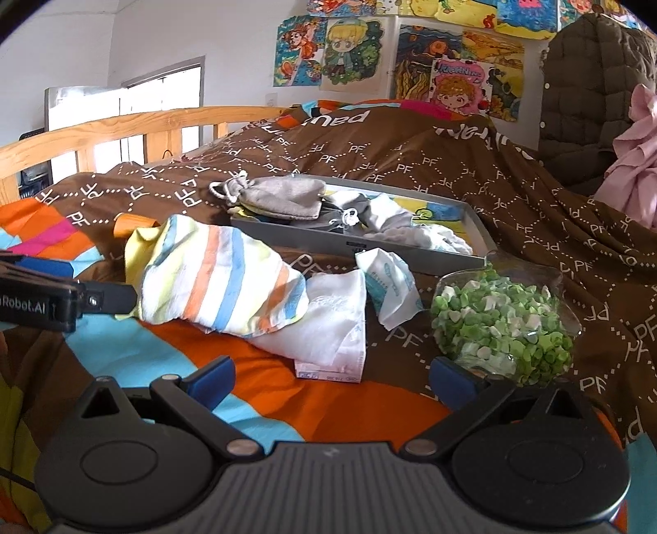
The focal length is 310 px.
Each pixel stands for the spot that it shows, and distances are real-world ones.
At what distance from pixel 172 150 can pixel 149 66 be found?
1.54 metres

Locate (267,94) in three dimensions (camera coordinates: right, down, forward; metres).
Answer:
(-0.307, -0.899, 1.211)

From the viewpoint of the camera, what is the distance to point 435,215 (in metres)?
0.52

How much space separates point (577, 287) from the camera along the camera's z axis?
0.27 m

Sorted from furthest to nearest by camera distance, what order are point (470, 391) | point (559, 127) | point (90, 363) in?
point (559, 127) > point (90, 363) > point (470, 391)

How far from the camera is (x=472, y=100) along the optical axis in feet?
3.01

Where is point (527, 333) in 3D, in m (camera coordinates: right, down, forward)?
(0.152, 0.038, 0.201)

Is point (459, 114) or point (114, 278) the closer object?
point (114, 278)

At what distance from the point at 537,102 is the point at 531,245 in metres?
0.95

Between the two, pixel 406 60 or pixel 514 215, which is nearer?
pixel 514 215

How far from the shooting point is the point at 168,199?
0.36 m

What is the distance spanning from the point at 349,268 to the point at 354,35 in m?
1.18

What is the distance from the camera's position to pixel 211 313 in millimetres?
193

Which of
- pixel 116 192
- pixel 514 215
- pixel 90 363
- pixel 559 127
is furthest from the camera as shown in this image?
pixel 559 127

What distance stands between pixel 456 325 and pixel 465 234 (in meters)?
0.29

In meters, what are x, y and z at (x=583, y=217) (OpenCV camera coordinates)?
(0.426, -0.114, 0.377)

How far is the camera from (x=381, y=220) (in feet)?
1.21

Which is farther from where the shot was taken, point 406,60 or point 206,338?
point 406,60

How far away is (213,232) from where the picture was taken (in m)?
0.25

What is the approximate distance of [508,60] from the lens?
777 mm

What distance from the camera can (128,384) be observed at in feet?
0.52

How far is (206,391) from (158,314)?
4.82 inches

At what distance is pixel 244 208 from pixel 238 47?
1367 mm
